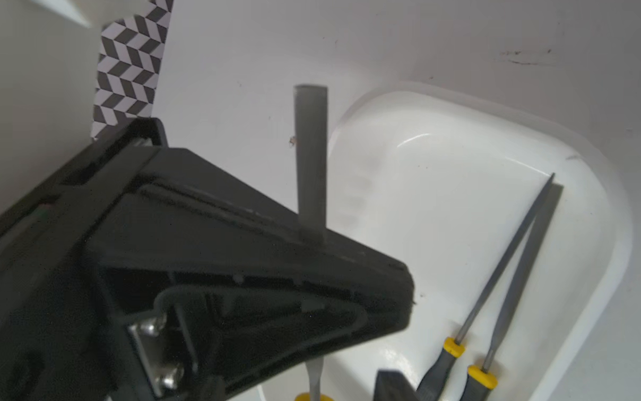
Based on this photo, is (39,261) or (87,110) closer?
(39,261)

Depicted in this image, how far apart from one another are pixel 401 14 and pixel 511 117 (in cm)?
11.5

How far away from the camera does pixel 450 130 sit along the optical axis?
0.883 ft

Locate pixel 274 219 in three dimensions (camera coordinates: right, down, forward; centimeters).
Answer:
(-1.2, 0.4, 9.0)

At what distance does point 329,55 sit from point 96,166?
0.282 m

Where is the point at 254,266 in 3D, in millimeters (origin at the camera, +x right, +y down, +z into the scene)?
(-15, 14, 79)

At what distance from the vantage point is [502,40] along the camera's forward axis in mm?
256

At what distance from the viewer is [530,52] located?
24.8 centimetres

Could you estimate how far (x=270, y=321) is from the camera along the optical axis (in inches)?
3.97

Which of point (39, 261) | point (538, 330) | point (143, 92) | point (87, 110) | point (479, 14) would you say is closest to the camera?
point (39, 261)

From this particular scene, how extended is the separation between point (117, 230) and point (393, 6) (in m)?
0.294

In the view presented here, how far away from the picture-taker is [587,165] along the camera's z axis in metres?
0.230

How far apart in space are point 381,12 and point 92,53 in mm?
277

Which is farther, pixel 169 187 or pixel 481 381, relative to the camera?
pixel 481 381

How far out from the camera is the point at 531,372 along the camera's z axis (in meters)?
0.239

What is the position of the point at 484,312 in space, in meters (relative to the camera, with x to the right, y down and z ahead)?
(0.101, 0.066, 0.254)

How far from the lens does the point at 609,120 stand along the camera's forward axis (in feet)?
0.744

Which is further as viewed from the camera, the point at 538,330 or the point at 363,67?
the point at 363,67

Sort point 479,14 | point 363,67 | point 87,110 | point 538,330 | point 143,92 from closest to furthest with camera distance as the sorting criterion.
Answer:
point 87,110 < point 538,330 < point 479,14 < point 363,67 < point 143,92

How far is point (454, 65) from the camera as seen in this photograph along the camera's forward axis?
0.889 feet

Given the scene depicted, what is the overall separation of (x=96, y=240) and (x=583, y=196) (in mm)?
252

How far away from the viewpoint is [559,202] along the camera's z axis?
0.236 m

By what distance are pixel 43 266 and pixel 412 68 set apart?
279 mm
